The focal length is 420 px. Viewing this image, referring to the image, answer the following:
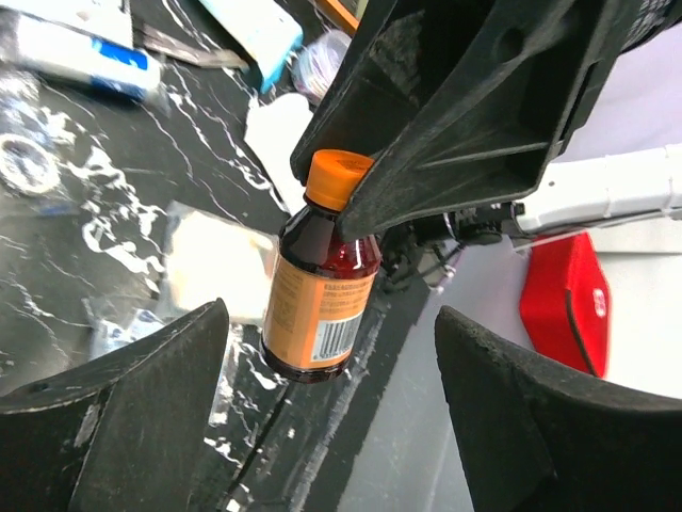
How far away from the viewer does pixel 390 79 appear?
16.4cm

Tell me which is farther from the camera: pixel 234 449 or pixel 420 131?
pixel 234 449

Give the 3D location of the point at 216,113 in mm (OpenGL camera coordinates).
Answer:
(-103, 129, -370)

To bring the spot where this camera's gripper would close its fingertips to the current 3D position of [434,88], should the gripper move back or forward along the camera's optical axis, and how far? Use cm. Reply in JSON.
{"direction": "forward", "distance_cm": 2.8}

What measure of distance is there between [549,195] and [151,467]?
0.448 m

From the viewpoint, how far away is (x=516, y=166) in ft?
0.530

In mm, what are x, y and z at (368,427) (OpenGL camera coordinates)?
(38, -185, -458)

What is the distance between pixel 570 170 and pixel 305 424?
37.0 cm

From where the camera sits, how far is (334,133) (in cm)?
16.7

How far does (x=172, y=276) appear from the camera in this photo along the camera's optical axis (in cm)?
31.3

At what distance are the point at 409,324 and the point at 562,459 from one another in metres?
0.480

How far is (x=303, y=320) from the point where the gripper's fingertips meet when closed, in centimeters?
2.5

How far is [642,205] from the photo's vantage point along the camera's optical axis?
0.397 metres

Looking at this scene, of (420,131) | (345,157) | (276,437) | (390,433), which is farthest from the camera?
(390,433)

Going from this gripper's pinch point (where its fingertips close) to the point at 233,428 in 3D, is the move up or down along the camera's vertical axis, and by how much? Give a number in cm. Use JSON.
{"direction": "down", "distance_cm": 12.1}

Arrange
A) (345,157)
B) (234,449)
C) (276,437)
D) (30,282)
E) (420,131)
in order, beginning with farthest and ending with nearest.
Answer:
(276,437)
(234,449)
(30,282)
(345,157)
(420,131)

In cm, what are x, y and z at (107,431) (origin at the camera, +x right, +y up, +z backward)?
(-3.9, -3.0, -7.2)

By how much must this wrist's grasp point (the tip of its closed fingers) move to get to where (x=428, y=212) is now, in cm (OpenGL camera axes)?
(3.8, 3.6, -1.0)

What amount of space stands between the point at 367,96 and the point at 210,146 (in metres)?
0.233

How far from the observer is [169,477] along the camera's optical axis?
0.326ft

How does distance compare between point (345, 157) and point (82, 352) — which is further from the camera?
point (82, 352)

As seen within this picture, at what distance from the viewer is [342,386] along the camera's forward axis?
43.9 cm

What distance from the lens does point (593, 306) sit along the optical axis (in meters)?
0.841

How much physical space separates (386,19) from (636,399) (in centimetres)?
13.7

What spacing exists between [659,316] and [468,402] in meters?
2.566

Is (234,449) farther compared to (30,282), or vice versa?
(234,449)

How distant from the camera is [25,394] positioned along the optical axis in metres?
0.069
